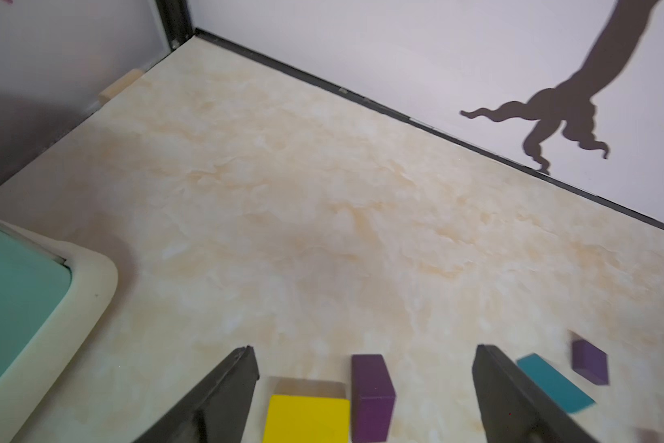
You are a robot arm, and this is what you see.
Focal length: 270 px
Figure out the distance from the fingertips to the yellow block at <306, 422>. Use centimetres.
That's about 14.2cm.

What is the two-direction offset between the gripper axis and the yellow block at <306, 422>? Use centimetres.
Move 4.0cm left and 12.8cm down.

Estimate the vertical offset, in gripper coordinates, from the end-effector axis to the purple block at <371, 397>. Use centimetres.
Shift 11.9cm down.

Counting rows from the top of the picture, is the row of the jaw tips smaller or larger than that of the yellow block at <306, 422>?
The row number is smaller for the jaw tips.

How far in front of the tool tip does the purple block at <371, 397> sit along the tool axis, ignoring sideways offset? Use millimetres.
The purple block at <371, 397> is 59mm ahead.

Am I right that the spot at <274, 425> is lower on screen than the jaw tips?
Yes.

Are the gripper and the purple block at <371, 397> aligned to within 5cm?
No

